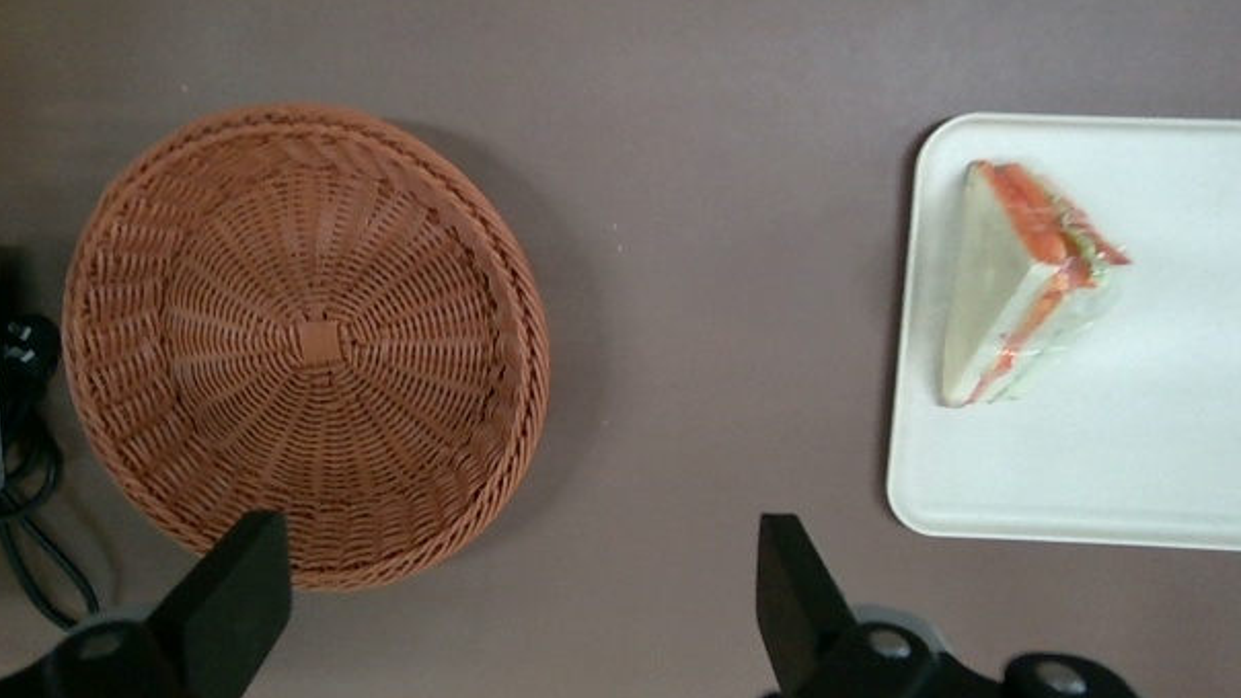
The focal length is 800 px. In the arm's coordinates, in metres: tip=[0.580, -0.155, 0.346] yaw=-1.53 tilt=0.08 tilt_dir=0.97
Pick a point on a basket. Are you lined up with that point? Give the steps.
Basket: at (307, 333)
Going straight down, the gripper lands at: (601, 285)
Gap right in the picture ≈ -0.189 m
Gap up in the picture ≈ -0.029 m
Picture right, in the arm's axes = (cos(yaw), sin(yaw)) = (cos(-1.53), sin(-1.53)) = (0.041, -0.999)
Picture up, in the arm's axes = (-sin(yaw), cos(yaw)) = (0.999, 0.041)
Move = gap right × picture right + gap up × picture up = -0.189 × (0.041, -0.999) + (-0.029) × (0.999, 0.041) = (-0.037, 0.188) m
New position = tip + move = (0.580, -0.155) + (-0.037, 0.188) = (0.543, 0.033) m
Distance to move = √((-0.037)² + 0.188²) = 0.192 m
Lined up (within 0.02 m)? 0.192 ≥ 0.02, so no
